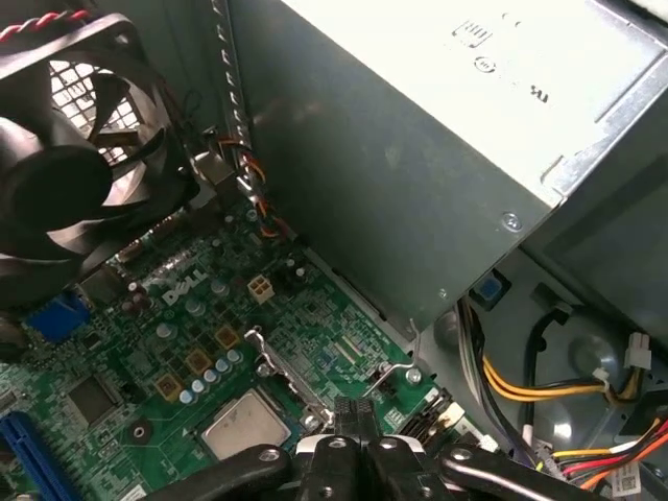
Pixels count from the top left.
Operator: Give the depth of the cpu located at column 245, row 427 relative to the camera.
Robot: 200 mm
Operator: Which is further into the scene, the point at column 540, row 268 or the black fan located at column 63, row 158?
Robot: the point at column 540, row 268
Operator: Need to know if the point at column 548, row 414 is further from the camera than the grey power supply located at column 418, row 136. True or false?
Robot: true
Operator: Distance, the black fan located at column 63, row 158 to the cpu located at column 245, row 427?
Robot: 141 mm
